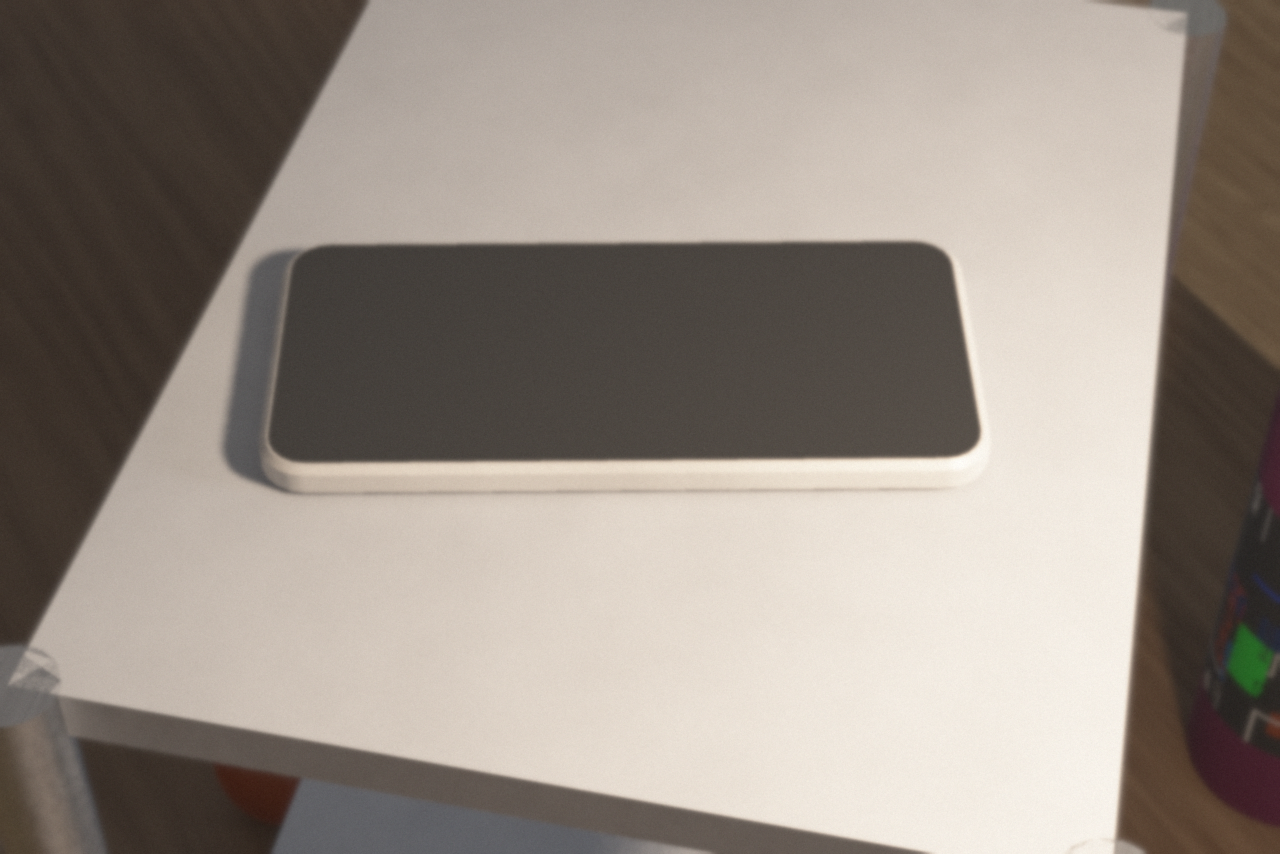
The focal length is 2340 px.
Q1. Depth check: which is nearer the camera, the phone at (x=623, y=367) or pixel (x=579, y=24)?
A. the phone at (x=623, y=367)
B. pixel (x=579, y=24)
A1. A. the phone at (x=623, y=367)

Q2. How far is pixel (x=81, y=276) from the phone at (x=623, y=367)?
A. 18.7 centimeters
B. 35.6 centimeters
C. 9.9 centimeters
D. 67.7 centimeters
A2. D. 67.7 centimeters

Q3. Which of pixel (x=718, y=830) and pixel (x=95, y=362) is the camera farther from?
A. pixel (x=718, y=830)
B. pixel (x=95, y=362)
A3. B. pixel (x=95, y=362)

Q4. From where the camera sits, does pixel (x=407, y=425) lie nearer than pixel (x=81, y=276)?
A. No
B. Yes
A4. B. Yes

